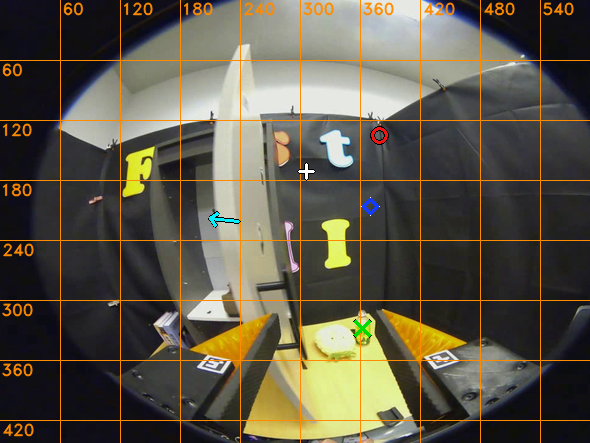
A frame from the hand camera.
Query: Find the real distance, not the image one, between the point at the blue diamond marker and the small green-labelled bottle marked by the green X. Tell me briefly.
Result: 28.1 inches or so.
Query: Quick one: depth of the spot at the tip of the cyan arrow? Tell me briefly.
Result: Close to 31.7 inches.
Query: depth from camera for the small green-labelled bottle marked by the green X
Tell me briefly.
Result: 23.9 inches.
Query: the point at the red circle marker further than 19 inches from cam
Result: yes
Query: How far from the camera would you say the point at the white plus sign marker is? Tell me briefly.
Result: Looks like 40.4 inches.
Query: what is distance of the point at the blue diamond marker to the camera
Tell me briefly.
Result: Estimated at 40.9 inches.
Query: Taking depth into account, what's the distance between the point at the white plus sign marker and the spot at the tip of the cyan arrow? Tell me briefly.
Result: About 21.8 inches.
